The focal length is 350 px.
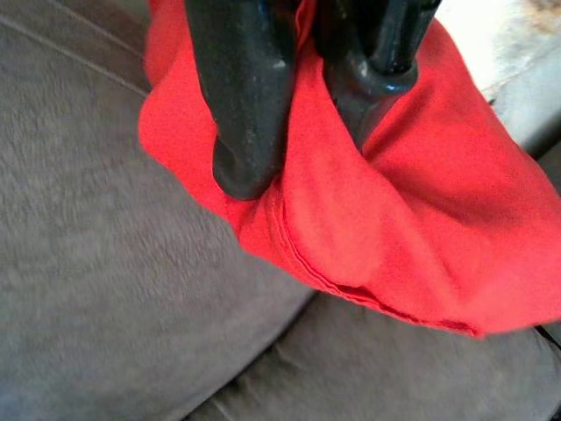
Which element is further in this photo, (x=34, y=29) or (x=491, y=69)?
(x=491, y=69)

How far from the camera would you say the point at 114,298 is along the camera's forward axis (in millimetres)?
223

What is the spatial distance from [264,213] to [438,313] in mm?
53

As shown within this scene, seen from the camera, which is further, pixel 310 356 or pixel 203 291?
pixel 310 356

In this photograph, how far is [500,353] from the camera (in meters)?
0.268

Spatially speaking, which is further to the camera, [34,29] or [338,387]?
[338,387]

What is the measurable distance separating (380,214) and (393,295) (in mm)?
26

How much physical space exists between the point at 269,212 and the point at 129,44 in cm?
21.7

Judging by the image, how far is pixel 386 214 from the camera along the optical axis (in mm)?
68

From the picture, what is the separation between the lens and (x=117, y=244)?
20.7cm

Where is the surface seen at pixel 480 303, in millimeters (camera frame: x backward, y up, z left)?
(-95, -26, -55)

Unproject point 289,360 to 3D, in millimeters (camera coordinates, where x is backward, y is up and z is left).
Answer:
(-312, -137, -7)

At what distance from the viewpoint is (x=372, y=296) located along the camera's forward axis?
8.5 cm

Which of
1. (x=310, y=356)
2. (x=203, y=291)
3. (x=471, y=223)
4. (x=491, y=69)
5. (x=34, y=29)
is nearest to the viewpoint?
(x=471, y=223)

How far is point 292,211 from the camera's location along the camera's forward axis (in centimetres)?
6.3

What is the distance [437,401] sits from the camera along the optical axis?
264 mm

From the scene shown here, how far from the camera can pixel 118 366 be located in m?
0.258

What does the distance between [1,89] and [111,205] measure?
75mm

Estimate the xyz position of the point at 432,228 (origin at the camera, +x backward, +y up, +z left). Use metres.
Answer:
(-0.093, -0.005, -0.041)

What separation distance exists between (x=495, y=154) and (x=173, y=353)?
0.261 m

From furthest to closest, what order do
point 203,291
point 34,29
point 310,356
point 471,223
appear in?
1. point 310,356
2. point 203,291
3. point 34,29
4. point 471,223

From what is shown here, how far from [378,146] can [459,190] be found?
0.099 feet

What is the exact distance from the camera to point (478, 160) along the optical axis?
115mm
